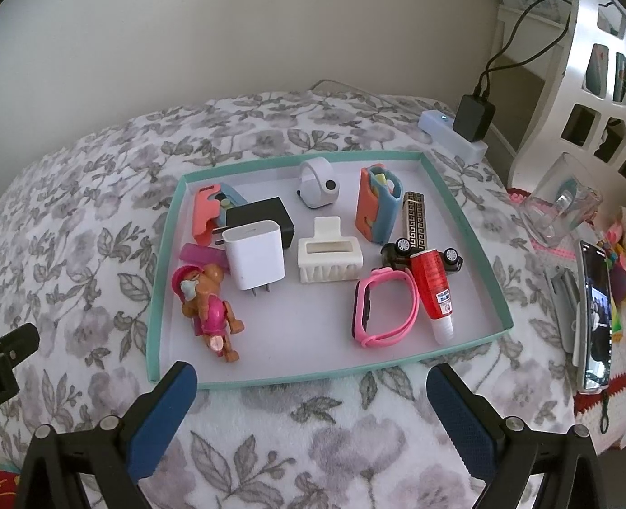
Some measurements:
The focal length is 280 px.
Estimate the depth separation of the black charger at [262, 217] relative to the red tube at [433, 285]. 1.6 in.
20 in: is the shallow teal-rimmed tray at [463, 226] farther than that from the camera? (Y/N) N.
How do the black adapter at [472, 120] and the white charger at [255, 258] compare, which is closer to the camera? The white charger.
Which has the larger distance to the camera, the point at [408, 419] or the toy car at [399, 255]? The toy car at [399, 255].
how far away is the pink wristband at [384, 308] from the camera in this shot 8.9 in.
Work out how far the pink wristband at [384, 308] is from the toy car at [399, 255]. 1.8 in.
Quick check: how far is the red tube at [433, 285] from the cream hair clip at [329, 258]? 3.3 in.
